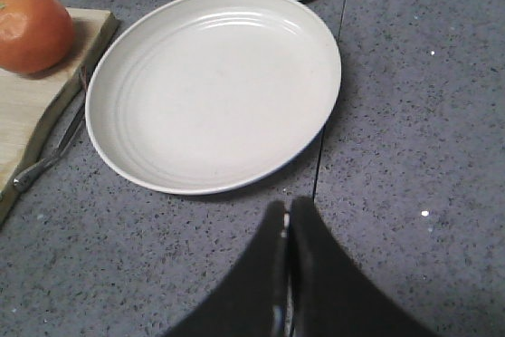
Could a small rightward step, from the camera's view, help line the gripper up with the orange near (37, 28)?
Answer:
No.
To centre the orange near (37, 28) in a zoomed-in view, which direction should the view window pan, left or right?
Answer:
Left.
